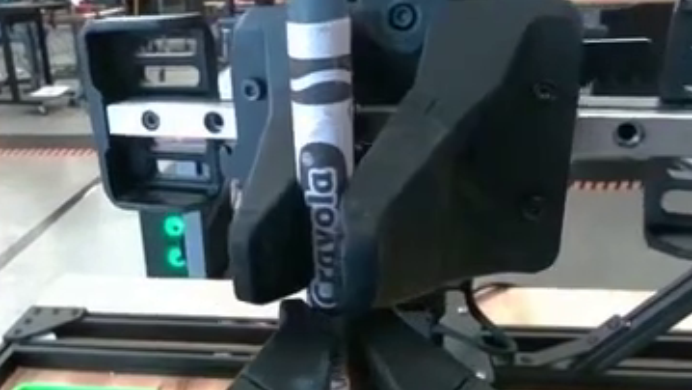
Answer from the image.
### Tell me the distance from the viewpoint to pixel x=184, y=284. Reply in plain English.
Its depth is about 68.7 cm.

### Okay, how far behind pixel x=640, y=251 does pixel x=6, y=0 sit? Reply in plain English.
The gap is 200.3 cm.

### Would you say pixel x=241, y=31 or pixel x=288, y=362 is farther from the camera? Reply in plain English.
That's pixel x=241, y=31.

